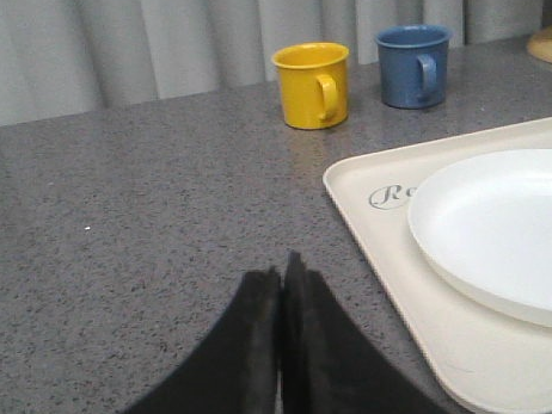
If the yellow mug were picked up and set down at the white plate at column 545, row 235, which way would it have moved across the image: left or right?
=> Right
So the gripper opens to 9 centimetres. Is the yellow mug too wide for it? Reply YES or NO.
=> NO
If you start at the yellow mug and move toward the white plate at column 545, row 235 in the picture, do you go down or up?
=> Down
